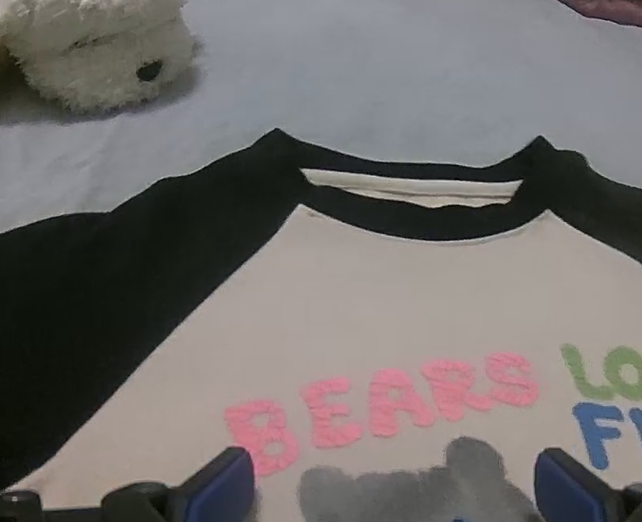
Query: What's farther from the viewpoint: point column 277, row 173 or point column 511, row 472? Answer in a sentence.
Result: Comparing how far point column 277, row 173 and point column 511, row 472 are from the camera, the farther is point column 277, row 173.
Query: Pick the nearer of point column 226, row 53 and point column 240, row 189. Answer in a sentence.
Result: Of point column 226, row 53 and point column 240, row 189, the camera is closer to point column 240, row 189.
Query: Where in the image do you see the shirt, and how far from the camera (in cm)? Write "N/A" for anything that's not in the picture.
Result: column 447, row 307, 23.2cm
